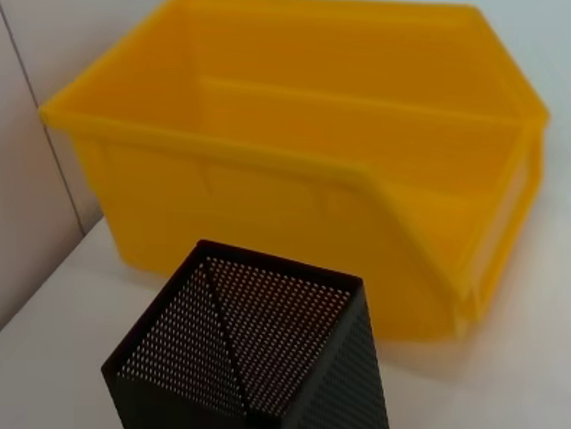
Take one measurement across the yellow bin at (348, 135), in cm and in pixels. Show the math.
Real size ~ 24.0 cm
Edges: (77, 151), (539, 179)
Apparent size = sqrt((539 - 77)**2 + (179 - 151)**2) = 463 px
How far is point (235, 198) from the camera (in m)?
0.414
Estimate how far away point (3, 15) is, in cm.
48.6
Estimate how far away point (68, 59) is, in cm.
53.4
